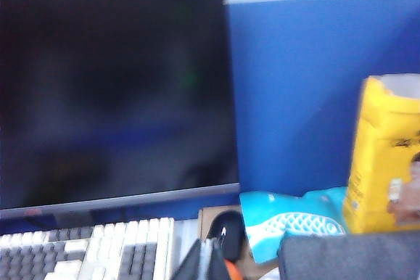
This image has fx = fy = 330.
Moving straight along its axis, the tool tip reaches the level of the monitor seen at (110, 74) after 12 inches.
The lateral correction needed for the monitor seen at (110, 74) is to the left.
